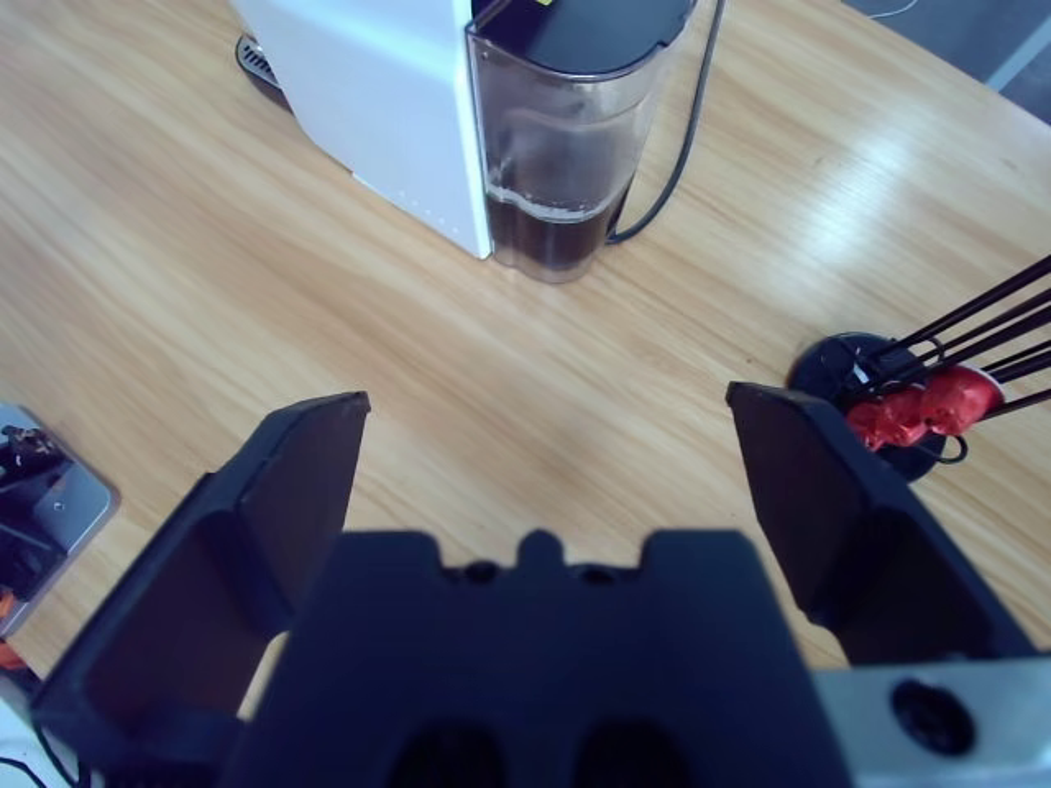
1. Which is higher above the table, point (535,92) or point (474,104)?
point (535,92)
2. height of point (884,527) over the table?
9.5 inches
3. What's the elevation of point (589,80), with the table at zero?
6.5 inches
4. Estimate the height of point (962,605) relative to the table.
9.9 inches
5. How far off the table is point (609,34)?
6.6 inches
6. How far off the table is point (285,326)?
0.0 inches
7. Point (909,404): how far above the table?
2.9 inches
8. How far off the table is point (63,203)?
0.0 inches
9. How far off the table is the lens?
12.6 inches
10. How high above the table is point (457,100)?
5.3 inches
